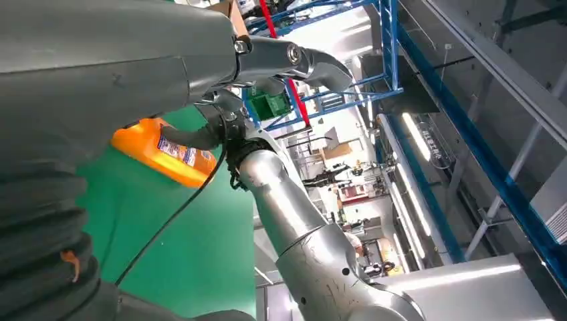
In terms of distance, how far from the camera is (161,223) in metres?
0.49

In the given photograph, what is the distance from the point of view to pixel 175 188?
0.57 meters
